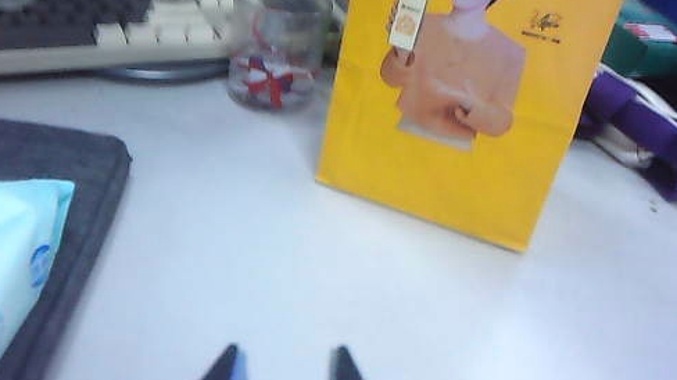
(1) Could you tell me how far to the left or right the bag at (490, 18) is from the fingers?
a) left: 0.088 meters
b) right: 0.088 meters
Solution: b
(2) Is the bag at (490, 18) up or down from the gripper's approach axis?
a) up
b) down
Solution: b
